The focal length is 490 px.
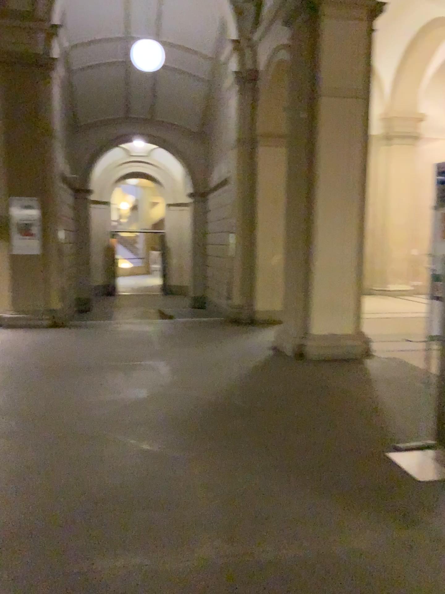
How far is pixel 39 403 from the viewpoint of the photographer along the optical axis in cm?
420

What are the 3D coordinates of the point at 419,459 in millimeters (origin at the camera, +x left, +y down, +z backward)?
(-1223, 1043, -3055)

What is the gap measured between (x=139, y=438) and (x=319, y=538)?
156cm

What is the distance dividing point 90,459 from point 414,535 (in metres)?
1.93

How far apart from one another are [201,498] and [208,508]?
0.10m

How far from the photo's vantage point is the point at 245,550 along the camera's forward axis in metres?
2.27

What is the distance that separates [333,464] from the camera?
3.16 m

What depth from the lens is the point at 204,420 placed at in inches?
154

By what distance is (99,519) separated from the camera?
249cm

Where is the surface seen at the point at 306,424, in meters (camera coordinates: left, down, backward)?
(-0.65, 1.04, -3.82)

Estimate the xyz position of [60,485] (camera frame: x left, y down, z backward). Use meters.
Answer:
(0.92, 1.11, -2.83)

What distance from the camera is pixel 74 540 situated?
2.32 metres

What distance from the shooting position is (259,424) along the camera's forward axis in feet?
12.5

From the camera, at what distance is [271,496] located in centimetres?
274

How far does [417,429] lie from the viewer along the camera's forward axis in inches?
148
